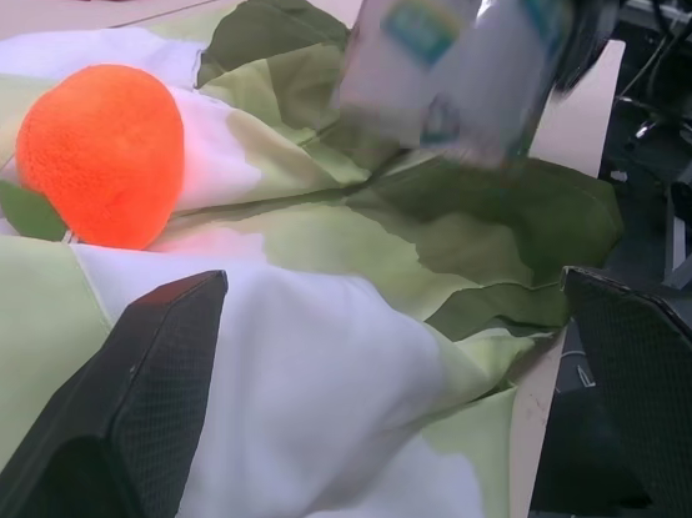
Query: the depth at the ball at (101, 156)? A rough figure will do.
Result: 18 cm
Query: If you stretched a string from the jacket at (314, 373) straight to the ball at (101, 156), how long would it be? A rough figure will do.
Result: 11 cm
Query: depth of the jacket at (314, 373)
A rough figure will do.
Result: 13 cm
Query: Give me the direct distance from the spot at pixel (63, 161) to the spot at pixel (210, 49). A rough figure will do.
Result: 18 cm
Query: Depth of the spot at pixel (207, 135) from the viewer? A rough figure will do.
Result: 25 cm
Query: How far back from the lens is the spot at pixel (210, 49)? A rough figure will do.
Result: 32 cm
